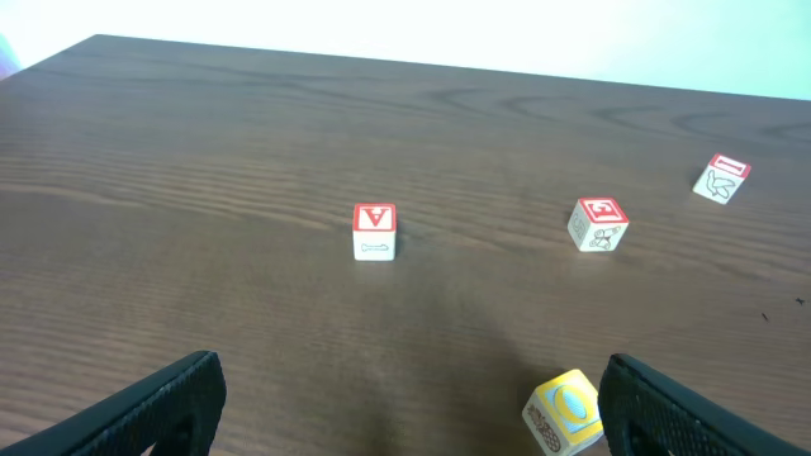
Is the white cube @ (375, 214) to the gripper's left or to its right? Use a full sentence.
To grasp the white cube @ (375, 214), the jaws have to slide left.
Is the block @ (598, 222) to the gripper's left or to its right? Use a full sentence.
To grasp the block @ (598, 222), the jaws have to slide right.
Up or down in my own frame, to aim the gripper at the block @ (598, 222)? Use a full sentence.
For pointing at the block @ (598, 222), the required vertical shift in the tool frame is down.
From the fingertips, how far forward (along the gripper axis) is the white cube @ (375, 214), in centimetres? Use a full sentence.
To be level with the white cube @ (375, 214), the gripper must still advance 20 cm.
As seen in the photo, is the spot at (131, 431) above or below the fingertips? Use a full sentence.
The spot at (131, 431) appears below the fingertips in the photo.
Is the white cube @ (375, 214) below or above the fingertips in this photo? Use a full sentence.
The white cube @ (375, 214) appears above the fingertips in the photo.
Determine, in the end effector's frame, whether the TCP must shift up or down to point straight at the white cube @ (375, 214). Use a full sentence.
In the gripper's own frame, the vertical direction toward the white cube @ (375, 214) is down.
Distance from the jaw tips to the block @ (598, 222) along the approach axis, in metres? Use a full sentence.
The gripper's remaining advance to be level with the block @ (598, 222) is 0.21 m.
